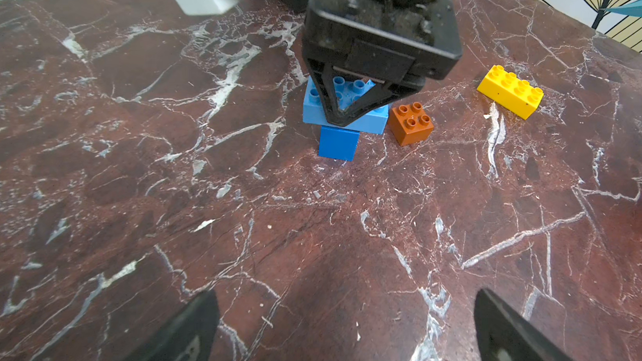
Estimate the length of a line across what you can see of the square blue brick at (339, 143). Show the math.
Real size ≈ 3.2 cm
Edge pixels: (320, 140), (357, 146)
Apparent size = √((357 - 320)² + (146 - 140)²) = 37 px
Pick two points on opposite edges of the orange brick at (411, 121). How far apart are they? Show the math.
Real size ≈ 3.7 cm
Edge pixels: (392, 132), (427, 114)
Apparent size = √((427 - 392)² + (132 - 114)²) = 39 px
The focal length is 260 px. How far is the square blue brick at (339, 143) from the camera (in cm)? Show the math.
Depth = focal length · real size / apparent size = 260 · 3.2 / 37 = 22.5 cm
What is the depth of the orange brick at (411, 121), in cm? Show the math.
Depth = focal length · real size / apparent size = 260 · 3.7 / 39 = 24.7 cm
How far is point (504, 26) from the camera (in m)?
0.42
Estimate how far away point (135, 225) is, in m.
0.19
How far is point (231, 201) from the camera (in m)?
0.21
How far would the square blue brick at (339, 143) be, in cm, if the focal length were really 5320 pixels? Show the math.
Depth = focal length · real size / apparent size = 5320 · 3.2 / 37 = 460.1 cm
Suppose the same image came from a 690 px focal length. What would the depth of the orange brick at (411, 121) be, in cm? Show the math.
Depth = focal length · real size / apparent size = 690 · 3.7 / 39 = 65.5 cm
